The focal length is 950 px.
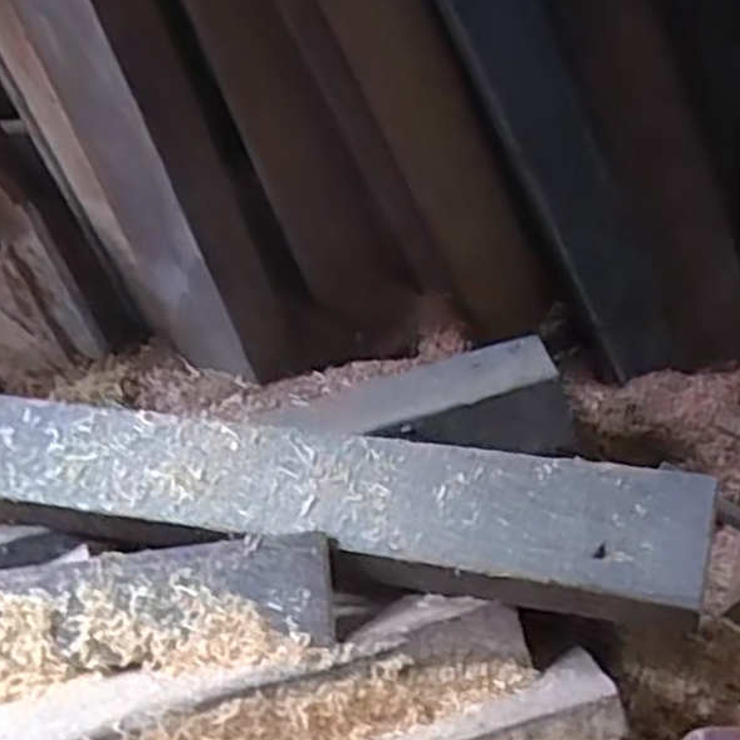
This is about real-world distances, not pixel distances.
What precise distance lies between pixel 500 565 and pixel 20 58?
2.375 feet

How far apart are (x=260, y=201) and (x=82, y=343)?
0.276 m

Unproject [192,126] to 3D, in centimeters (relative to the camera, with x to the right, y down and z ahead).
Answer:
(-18.1, -24.9, 100.9)

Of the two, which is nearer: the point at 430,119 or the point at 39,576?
the point at 39,576

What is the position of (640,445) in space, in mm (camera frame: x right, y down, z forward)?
(299, 84, 1038)

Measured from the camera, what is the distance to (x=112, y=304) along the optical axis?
121.5 centimetres

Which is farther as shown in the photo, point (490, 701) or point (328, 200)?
point (328, 200)

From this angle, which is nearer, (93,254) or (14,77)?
(14,77)

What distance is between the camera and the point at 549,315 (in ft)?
3.860

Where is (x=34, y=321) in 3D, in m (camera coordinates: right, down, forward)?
(-0.385, -0.055, 1.125)

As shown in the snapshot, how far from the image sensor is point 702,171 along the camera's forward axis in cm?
112.0

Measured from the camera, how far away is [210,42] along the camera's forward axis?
988 millimetres

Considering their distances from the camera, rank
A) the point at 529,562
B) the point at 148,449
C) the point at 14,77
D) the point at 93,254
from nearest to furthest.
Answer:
the point at 529,562 → the point at 148,449 → the point at 14,77 → the point at 93,254

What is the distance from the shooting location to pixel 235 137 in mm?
1053

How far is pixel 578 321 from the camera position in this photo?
3.860 ft

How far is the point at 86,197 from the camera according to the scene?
3.614 feet

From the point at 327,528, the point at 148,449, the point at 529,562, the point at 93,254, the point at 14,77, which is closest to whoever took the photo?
the point at 529,562

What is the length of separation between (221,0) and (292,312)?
13.33 inches

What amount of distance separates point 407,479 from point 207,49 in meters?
0.500

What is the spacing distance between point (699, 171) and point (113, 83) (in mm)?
651

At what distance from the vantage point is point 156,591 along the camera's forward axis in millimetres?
806

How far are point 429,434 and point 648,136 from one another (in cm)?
43.5

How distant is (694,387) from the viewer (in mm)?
1124
